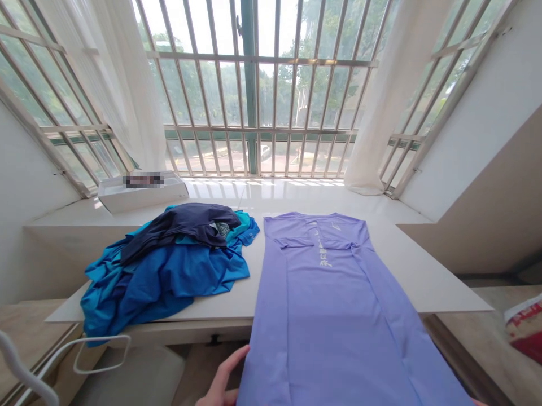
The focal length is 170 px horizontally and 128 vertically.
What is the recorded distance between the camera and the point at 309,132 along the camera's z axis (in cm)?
111.9

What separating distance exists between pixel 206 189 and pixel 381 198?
1287mm

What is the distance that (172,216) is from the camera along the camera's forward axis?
1.590 ft

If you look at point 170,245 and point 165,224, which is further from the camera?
point 165,224

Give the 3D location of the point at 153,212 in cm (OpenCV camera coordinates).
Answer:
(-60.9, 6.2, 93.1)

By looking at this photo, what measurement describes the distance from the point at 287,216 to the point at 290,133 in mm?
803

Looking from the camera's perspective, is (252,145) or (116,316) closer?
(116,316)

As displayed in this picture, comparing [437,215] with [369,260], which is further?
[437,215]

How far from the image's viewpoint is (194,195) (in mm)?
1533

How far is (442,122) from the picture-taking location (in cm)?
71.4

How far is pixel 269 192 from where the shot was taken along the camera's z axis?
1424 mm

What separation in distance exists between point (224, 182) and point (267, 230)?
90.7 centimetres

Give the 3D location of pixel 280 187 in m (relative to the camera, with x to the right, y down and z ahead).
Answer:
(0.078, -0.163, 1.384)

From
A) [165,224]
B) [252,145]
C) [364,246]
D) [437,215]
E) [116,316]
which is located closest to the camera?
[116,316]

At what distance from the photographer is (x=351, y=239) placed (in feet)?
1.836

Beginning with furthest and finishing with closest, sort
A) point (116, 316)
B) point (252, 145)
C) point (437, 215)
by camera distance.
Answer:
point (252, 145) > point (437, 215) > point (116, 316)

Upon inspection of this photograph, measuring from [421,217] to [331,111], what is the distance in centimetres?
92.9

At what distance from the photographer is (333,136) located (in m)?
1.158

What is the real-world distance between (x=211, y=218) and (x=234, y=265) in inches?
7.57

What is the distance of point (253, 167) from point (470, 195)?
1.189 m

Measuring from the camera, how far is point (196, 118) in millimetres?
1060

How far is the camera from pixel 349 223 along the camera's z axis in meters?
0.653

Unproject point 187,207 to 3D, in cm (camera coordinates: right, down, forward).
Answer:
(-24.6, 1.8, 52.8)
